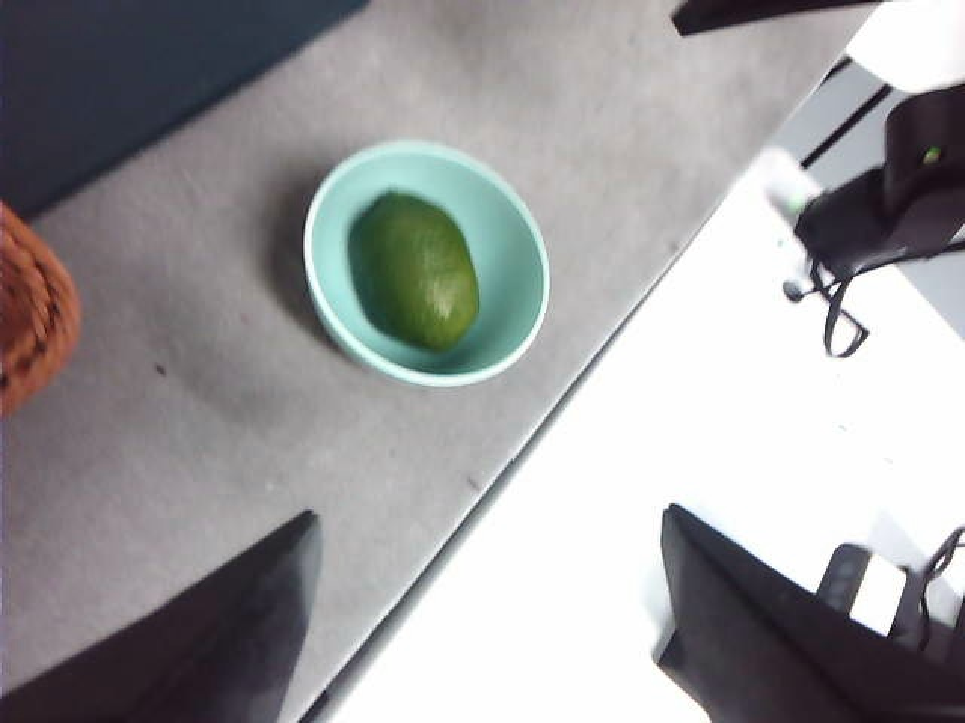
[request] Which direction, left or right, would you tug the basket @ (38, 294) to get it nearer the middle of the image?
A: right B: left
[reply] A: right
[request] If the camera swivels sideways, in which direction, left or right, is the basket @ (38, 294) lost before it is ever centred?
A: right B: left
[reply] A: right
